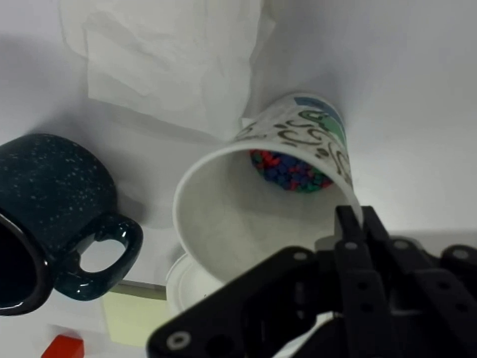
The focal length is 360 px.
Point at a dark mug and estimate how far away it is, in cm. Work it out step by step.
Position in the image: (44, 194)
Edge pixels: (56, 135), (56, 290)
Size in pixels = 290 - 135 = 155 px
Physical size: about 11.4 cm
Depth = focal length * physical size / size in pixels = 360 * 11.4 / 155 = 26.5 cm
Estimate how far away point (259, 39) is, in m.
0.224
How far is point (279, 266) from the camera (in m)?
0.114
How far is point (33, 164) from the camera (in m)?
0.253
